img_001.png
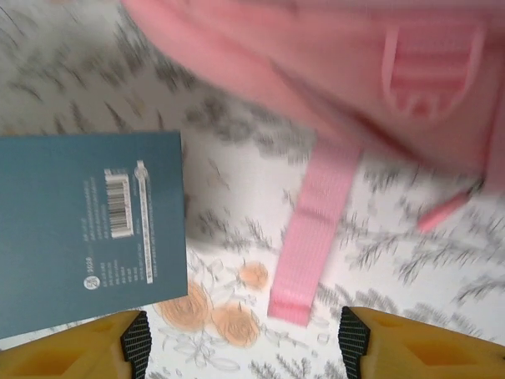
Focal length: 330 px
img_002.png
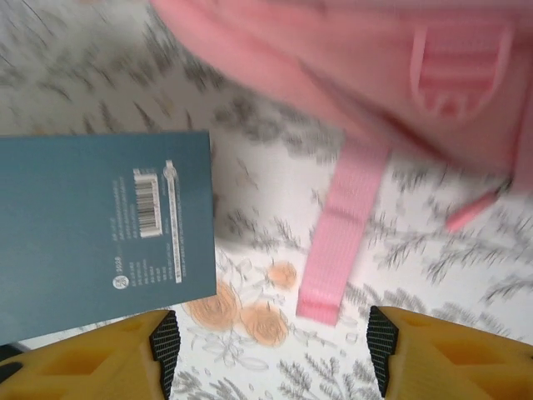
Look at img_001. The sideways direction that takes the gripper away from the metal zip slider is left.
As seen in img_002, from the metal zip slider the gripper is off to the left.
